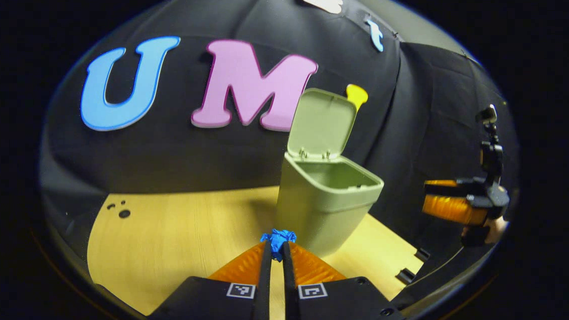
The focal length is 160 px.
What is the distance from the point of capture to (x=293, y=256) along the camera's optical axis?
99 millimetres

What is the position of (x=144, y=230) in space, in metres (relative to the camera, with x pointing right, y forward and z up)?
(-0.402, 0.284, -0.222)

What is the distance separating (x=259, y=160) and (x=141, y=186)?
1.468ft

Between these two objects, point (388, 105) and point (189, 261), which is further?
point (388, 105)

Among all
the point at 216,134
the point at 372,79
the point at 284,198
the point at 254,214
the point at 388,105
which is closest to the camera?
the point at 284,198

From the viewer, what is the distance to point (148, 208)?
370mm

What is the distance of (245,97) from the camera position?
1.316ft

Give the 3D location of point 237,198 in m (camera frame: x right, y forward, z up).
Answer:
(-0.173, 0.554, -0.160)

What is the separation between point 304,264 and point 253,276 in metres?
0.036

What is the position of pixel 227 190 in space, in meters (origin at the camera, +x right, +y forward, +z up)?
(-0.217, 0.574, -0.132)

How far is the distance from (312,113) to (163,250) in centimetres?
54.7

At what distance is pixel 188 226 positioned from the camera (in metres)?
0.366

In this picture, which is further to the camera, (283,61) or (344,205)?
(283,61)

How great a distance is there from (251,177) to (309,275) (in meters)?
0.531

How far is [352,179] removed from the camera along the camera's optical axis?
41.8cm

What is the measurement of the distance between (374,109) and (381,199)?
57.8 cm

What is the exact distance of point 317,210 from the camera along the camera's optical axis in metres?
0.259

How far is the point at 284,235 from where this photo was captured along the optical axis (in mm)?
142

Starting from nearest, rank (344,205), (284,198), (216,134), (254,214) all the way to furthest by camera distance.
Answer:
(344,205) < (284,198) < (216,134) < (254,214)

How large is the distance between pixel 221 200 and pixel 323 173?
36.3 cm

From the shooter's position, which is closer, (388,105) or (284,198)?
(284,198)

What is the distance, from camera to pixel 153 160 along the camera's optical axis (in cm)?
36.5

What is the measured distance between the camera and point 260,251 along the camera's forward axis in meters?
0.107
